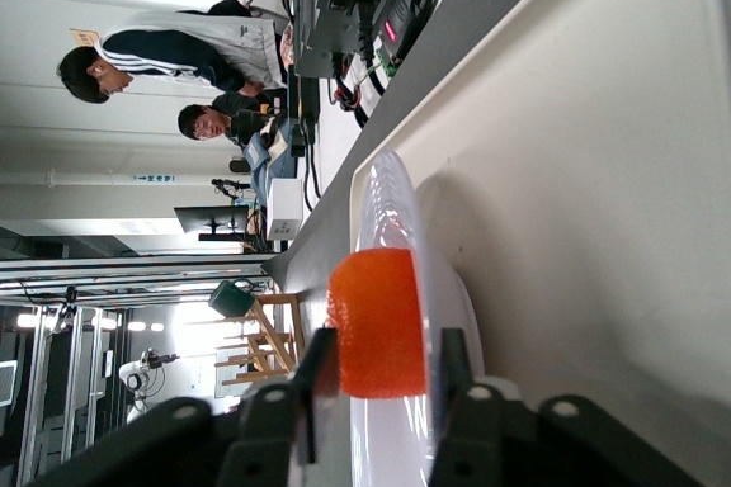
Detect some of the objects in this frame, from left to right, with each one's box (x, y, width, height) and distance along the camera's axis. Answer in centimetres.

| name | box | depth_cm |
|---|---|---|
| white box | [267, 178, 36, 63] | 104.2 |
| black power adapter | [287, 65, 33, 92] | 84.3 |

